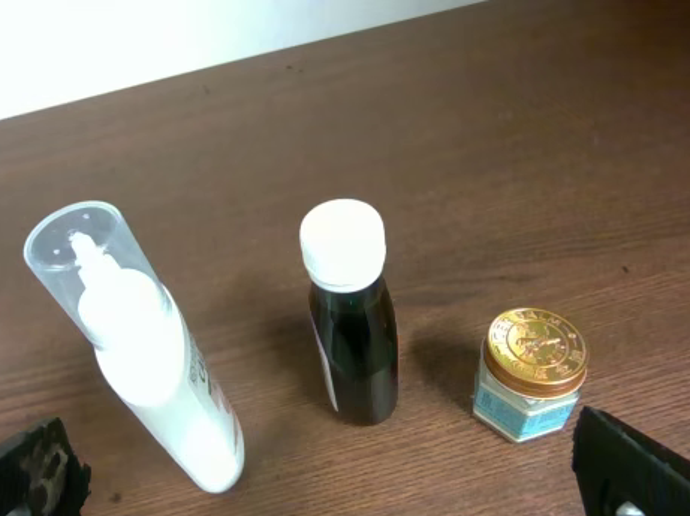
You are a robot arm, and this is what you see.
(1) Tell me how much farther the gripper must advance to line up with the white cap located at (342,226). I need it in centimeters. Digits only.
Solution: 9.1
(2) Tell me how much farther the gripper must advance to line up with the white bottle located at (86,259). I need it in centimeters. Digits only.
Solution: 5.7
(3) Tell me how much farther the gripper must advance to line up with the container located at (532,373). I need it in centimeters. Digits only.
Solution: 8.3
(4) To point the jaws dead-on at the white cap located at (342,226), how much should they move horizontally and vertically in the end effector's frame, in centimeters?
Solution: 1.3 right, then 1.3 up
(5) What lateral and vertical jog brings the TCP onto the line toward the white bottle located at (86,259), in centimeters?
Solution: 6.3 left, then 1.5 up
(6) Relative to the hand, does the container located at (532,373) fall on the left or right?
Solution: right
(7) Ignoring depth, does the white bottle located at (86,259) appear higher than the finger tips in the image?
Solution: yes
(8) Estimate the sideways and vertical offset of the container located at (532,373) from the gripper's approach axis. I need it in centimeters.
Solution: 8.9 right, then 4.4 down
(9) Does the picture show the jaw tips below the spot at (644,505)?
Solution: no
